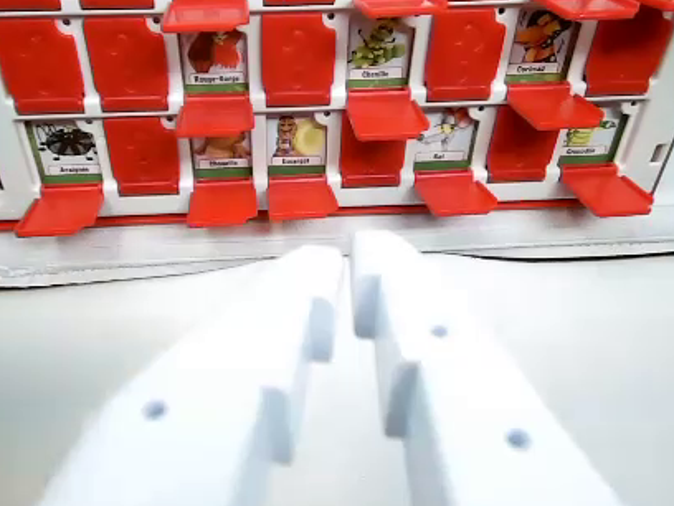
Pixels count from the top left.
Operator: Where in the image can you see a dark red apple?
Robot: I don't see a dark red apple.
Operator: Is there a game board in view? Reply YES or NO.
Robot: YES
